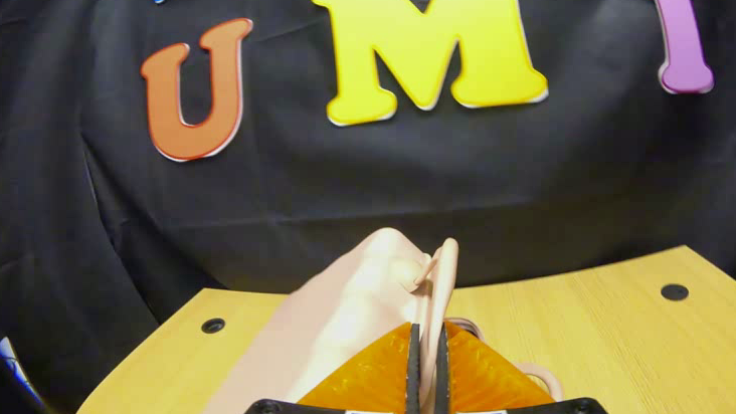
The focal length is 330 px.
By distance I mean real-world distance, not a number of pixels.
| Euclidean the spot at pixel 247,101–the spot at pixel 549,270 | 633 millimeters |
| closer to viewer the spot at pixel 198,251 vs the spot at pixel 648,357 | the spot at pixel 648,357 |
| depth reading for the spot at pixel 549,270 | 497 millimeters |
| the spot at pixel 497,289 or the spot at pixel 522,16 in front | the spot at pixel 522,16 |
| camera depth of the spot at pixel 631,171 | 391 millimeters |
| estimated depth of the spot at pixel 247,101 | 511 millimeters |
